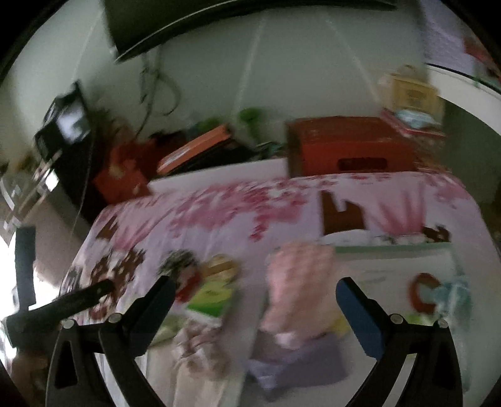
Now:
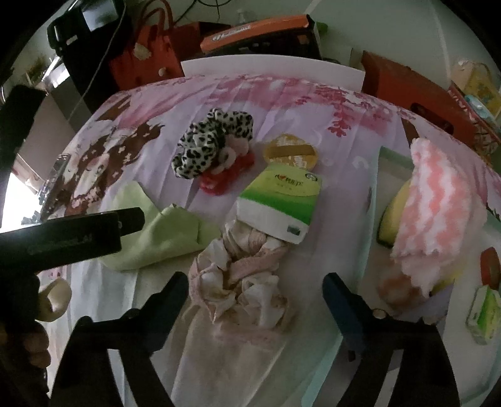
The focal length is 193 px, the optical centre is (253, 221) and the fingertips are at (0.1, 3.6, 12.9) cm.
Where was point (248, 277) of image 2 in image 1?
[198, 345]
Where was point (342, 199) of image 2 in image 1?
[253, 292]
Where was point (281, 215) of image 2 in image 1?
[205, 316]
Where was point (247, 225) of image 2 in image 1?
[194, 321]
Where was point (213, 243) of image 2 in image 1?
[181, 331]
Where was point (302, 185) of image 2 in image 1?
[220, 294]
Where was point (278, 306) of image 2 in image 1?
[214, 358]
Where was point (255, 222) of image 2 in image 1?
[197, 320]
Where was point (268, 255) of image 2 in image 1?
[205, 334]
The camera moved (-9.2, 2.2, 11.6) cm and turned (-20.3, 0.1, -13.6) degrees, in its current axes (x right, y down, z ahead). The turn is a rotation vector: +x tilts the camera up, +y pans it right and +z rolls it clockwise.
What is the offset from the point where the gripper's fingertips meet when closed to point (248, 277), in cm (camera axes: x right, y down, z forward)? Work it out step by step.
In image 1: (198, 345)
Lens distortion: too large to triangulate
Depth ≈ 11.8 cm
Right of the camera = (x - centre x) * depth / focal length = (248 - 253) * 11.8 / 193 = -0.3 cm
Down from the camera = (y - centre y) * depth / focal length = (277 - 221) * 11.8 / 193 = 3.4 cm
Offset = (right, down, depth) - fingertips = (-0.3, 3.4, 11.8) - (0.1, 3.6, 12.9) = (-0.4, -0.2, -1.1) cm
Would closing now pinch that exact spot? yes
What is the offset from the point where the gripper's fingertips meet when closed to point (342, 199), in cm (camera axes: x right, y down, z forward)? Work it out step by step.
In image 1: (253, 292)
Lens distortion: too large to triangulate
Depth ≈ 16.2 cm
Right of the camera ≈ 8.0 cm
Down from the camera ≈ -2.0 cm
Offset = (right, down, depth) - fingertips = (8.0, -2.0, 16.2) - (0.1, 3.6, 12.9) = (7.9, -5.6, 3.3) cm
Would closing now pinch that exact spot? no
